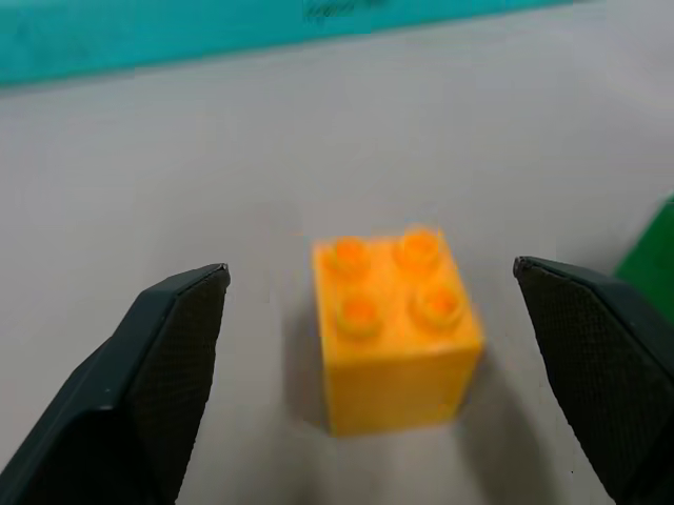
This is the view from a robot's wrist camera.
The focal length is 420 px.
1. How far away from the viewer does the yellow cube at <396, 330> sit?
The yellow cube at <396, 330> sits 8.7 cm from the camera.
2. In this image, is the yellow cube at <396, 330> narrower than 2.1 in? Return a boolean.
true
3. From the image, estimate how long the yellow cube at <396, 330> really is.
Based on the photo, the length of the yellow cube at <396, 330> is estimated at 4.7 cm.
